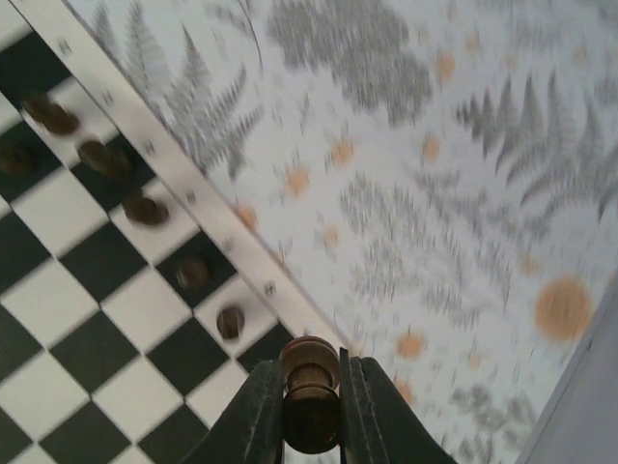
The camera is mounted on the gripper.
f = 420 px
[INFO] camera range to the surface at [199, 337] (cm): 25
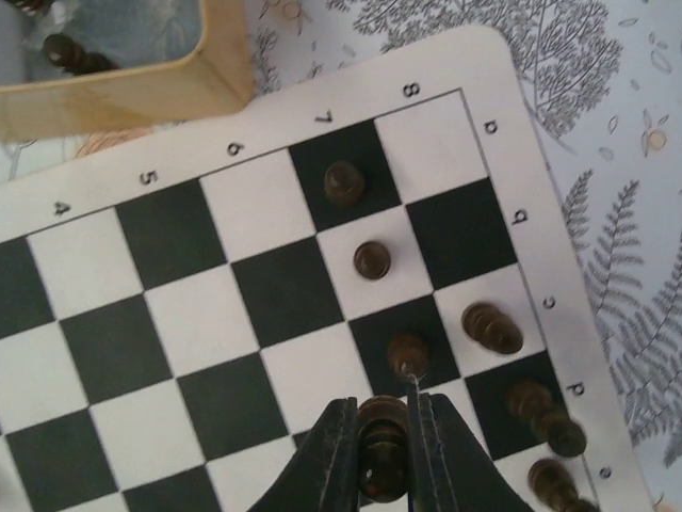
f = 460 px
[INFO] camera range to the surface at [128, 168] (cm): 19
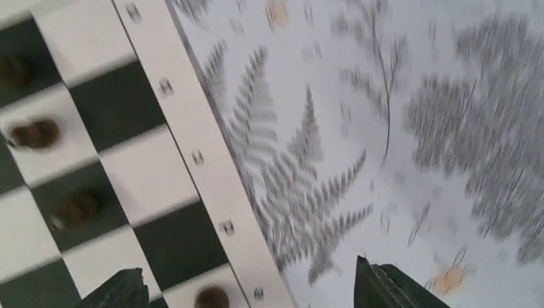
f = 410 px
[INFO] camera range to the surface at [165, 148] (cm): 20
